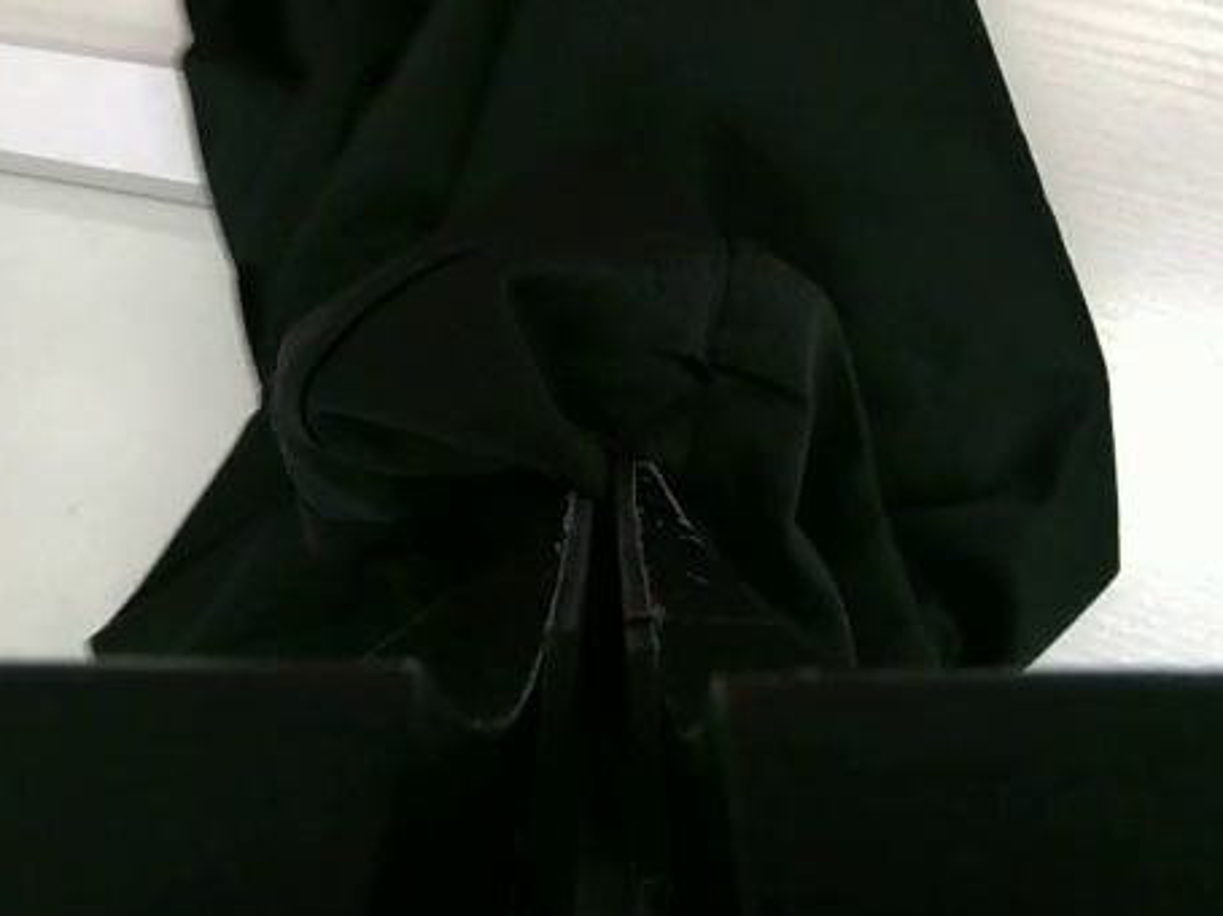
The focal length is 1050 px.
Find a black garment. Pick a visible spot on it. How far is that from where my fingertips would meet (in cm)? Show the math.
Where the fingertips would meet: pixel (613, 491), depth ≈ 14.9 cm
Black garment: pixel (607, 127), depth ≈ 22.5 cm
Ahead = object depth - fingertip depth = 22.5 - 14.9 = 7.6 cm
Right of the fingertips ≈ -0.2 cm
Down from the fingertips ≈ -6.8 cm
Distance = √(ahead² + right² + down²) = √(7.6² + (-0.2)² + (-6.8)²) = 10.2 cm
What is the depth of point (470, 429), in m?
0.128
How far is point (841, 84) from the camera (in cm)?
22.3
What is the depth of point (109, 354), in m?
0.274
